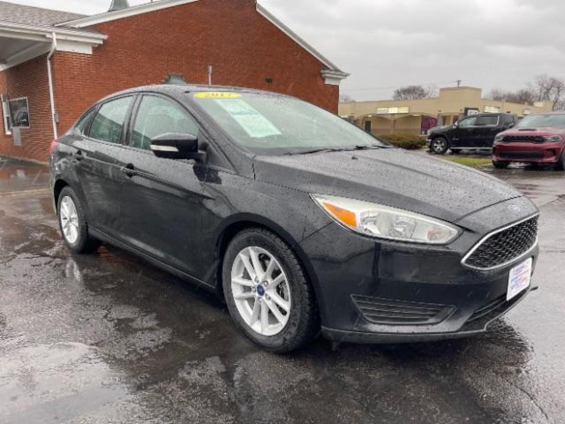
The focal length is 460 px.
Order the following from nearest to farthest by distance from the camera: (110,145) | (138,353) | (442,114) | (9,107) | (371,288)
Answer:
(371,288) < (138,353) < (110,145) < (9,107) < (442,114)

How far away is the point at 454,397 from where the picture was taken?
2.33m

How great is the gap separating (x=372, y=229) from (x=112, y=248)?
3.38 metres

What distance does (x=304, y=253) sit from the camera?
241 cm

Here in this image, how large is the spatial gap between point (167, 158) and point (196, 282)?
863mm

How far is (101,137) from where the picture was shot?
4.18 meters

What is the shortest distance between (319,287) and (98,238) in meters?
2.67

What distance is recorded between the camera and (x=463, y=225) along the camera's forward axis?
2.30m

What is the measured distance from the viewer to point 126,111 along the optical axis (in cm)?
392

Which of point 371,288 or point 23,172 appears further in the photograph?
point 23,172

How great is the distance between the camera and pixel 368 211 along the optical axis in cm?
234

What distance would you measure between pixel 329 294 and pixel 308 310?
0.56ft

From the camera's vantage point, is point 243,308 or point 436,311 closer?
point 436,311

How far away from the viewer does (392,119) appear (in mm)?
53844

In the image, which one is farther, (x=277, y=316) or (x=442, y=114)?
(x=442, y=114)

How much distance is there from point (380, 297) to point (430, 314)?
0.89 ft

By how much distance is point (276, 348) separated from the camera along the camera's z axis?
105 inches

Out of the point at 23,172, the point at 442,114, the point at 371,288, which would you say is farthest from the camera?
the point at 442,114

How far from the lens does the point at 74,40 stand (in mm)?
12328

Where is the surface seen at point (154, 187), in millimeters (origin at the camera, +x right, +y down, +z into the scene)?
(-919, -172, 3314)

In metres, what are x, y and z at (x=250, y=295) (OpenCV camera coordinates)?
(-0.19, 0.51, 2.82)

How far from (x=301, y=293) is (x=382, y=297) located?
424 millimetres

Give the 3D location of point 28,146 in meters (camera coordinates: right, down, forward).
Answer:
(-8.25, -2.13, 15.04)
